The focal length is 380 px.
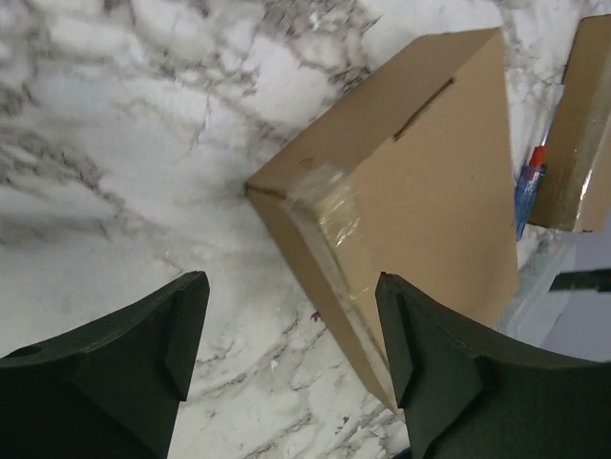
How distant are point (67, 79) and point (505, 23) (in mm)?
374

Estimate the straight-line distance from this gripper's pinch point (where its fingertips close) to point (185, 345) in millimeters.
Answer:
47

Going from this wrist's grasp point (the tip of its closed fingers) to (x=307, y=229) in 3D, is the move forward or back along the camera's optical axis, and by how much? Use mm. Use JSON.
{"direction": "forward", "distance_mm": 31}

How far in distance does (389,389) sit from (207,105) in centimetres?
21.8

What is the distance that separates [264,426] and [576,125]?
49.9 cm

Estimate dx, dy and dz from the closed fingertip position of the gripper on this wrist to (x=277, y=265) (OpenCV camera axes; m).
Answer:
(-0.014, 0.001, 0.095)

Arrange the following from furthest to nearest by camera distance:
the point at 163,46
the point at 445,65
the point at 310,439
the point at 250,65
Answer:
the point at 310,439, the point at 445,65, the point at 250,65, the point at 163,46

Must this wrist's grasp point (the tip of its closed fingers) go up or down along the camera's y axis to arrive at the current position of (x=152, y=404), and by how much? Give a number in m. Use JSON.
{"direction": "down", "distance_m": 0.025}

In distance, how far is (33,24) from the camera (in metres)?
0.14

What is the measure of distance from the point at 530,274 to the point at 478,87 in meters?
0.43

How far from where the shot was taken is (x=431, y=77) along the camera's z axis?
0.710 ft

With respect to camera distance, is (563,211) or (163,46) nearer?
(163,46)

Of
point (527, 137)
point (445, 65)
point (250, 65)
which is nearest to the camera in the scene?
point (250, 65)

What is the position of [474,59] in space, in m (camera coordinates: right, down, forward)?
(0.097, -0.103, 0.218)

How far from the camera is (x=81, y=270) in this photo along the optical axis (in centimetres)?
16.8

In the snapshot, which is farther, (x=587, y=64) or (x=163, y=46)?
(x=587, y=64)

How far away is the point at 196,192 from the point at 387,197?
100mm

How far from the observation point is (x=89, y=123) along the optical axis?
155 mm

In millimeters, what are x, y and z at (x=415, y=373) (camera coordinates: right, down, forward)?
(28, 37, 98)

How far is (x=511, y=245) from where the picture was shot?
340mm

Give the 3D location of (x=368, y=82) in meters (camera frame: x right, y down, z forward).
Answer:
(0.039, -0.100, 0.246)

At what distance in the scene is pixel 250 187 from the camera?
0.682 ft

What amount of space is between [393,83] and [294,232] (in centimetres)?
11.4

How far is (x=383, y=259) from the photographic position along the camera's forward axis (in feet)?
0.69

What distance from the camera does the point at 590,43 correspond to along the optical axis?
0.46 metres

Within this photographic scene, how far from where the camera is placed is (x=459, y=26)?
0.30 meters

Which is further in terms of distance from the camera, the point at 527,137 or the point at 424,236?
the point at 527,137
